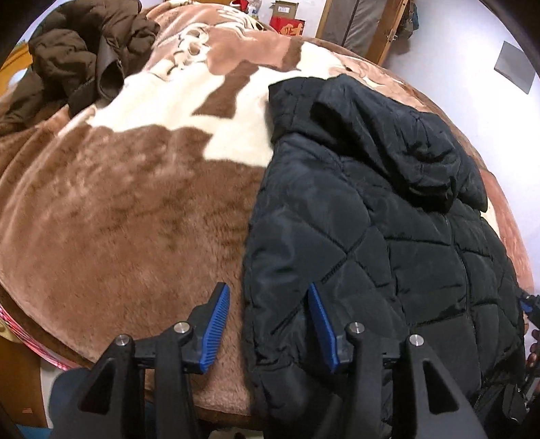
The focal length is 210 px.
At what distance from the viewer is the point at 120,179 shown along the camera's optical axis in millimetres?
186

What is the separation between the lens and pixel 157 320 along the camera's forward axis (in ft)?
0.366

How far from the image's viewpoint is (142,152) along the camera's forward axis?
226 mm

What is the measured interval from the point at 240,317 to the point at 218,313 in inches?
1.68

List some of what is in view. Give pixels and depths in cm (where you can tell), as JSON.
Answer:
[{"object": "red box", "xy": [288, 25]}, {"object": "black quilted jacket", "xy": [389, 237], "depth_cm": 17.0}, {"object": "crumpled brown coat", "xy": [79, 56]}, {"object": "brown-and-cream fleece blanket", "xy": [134, 202], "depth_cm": 16.7}]

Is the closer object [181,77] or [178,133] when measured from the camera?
[178,133]

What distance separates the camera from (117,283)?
117 millimetres

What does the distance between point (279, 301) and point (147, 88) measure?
455 millimetres

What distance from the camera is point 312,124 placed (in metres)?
0.249

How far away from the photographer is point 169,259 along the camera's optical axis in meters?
0.140

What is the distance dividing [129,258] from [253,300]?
0.334 feet

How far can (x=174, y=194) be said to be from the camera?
0.181 meters

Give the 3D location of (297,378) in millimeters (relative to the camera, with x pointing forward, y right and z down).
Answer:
(88, 15, 85)

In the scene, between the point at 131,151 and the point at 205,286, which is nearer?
the point at 205,286

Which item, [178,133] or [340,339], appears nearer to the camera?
[340,339]

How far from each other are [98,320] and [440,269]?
1.009 ft

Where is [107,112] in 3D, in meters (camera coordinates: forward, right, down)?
(0.268, -0.304, -0.209)

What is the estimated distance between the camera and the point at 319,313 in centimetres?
8.8
